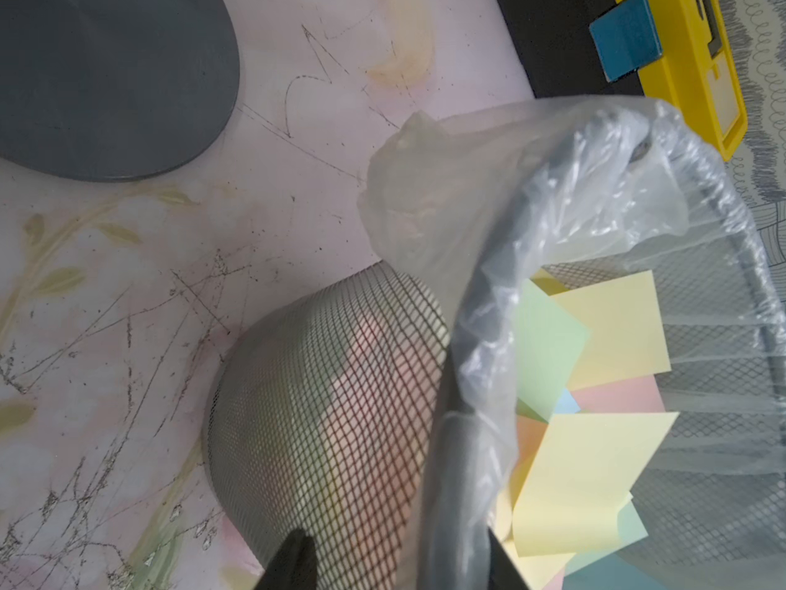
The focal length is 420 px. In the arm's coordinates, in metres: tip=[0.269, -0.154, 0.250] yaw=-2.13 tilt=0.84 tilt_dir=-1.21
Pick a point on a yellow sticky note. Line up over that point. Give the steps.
Yellow sticky note: pixel (617, 311)
Where the gripper would land: (258, 478)
Offset right in the picture ≈ 0.153 m
Offset up in the picture ≈ 0.071 m
Picture right, in the arm's axes = (cos(yaw), sin(yaw)) = (cos(-2.13), sin(-2.13)) = (-0.531, -0.848)
Picture up, in the arm's axes = (-sin(yaw), cos(yaw)) = (0.848, -0.531)
Move = offset right × picture right + offset up × picture up = 0.153 × (-0.531, -0.848) + 0.071 × (0.848, -0.531) = (-0.021, -0.167) m
New position = tip + move = (0.269, -0.154) + (-0.021, -0.167) = (0.248, -0.321) m
Length of the move = √((-0.021)² + (-0.167)²) = 0.168 m
Already lined up (within 0.02 m)? 0.168 ≥ 0.02, so no
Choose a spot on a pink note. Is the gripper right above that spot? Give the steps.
Pink note: pixel (629, 396)
Where the gripper would land: (258, 478)
Offset right in the picture ≈ 0.175 m
Offset up in the picture ≈ 0.031 m
Picture right, in the arm's axes = (cos(yaw), sin(yaw)) = (cos(-2.13), sin(-2.13)) = (-0.531, -0.848)
Picture up, in the arm's axes = (-sin(yaw), cos(yaw)) = (0.848, -0.531)
Move = offset right × picture right + offset up × picture up = 0.175 × (-0.531, -0.848) + 0.031 × (0.848, -0.531) = (-0.067, -0.165) m
New position = tip + move = (0.269, -0.154) + (-0.067, -0.165) = (0.202, -0.319) m
Length of the move = √((-0.067)² + (-0.165)²) = 0.178 m
Lined up (within 0.02 m)? 0.178 ≥ 0.02, so no
